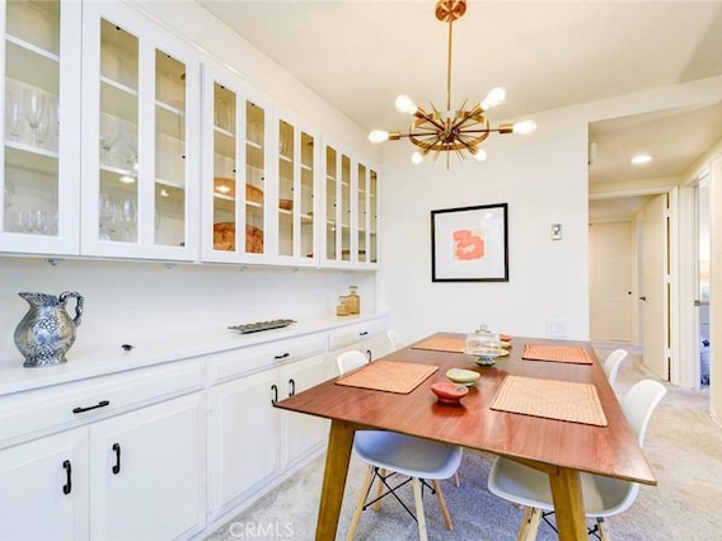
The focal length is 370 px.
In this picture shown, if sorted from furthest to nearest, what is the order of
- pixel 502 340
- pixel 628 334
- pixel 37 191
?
pixel 628 334, pixel 502 340, pixel 37 191

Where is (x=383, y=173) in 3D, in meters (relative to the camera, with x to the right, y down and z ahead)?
(0.21, -0.94, 3.59)

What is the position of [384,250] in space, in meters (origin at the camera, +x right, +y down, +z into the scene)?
(0.23, -0.19, 3.59)

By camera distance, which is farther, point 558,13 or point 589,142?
point 589,142

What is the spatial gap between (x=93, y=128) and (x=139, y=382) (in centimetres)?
100

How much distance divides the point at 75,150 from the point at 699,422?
4.53m

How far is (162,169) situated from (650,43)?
2.71 meters

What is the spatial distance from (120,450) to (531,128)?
2253 mm

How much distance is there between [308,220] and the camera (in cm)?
261

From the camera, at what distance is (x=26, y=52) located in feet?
4.22

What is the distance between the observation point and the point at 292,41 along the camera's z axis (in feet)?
7.03

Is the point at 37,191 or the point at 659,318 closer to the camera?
the point at 37,191

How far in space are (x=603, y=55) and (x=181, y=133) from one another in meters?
2.44

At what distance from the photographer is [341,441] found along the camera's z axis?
4.37 ft

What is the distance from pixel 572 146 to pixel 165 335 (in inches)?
122

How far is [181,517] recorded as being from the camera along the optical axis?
156 centimetres

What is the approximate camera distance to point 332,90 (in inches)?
106

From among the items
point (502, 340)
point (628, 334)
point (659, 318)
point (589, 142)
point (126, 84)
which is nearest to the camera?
point (126, 84)

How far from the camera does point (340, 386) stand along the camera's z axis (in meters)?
1.51

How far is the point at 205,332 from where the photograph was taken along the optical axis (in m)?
2.15

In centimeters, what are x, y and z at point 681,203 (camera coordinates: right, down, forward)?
(347, -72, 406)

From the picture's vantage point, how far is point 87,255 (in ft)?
4.64

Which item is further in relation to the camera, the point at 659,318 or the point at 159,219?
the point at 659,318
